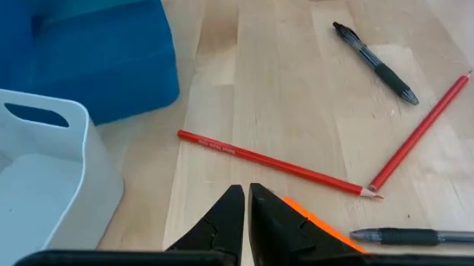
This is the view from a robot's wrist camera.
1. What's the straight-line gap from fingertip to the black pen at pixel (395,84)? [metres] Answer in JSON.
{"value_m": 0.233}
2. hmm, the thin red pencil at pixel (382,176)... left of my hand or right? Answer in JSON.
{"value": "right"}
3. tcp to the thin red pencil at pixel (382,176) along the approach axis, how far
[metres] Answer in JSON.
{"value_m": 0.097}
